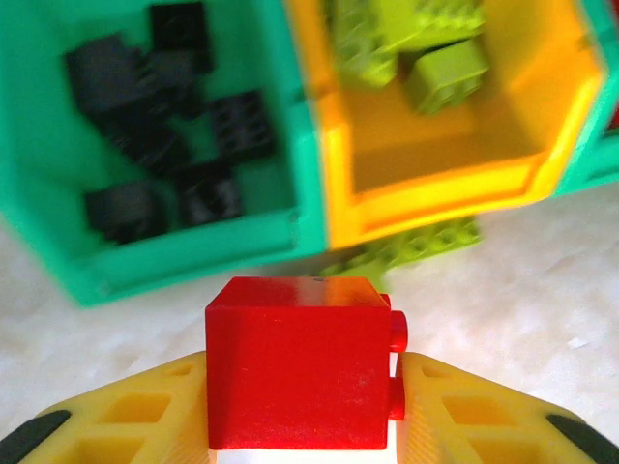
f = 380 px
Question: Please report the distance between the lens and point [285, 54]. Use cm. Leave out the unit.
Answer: 14.6

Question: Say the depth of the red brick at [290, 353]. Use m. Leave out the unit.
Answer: 0.079

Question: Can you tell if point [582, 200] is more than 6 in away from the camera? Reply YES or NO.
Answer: YES

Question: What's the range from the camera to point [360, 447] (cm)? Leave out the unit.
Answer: 8.0

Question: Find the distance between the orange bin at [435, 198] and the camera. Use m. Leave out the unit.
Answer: 0.183

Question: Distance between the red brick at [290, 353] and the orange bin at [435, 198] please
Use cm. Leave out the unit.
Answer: 13.0

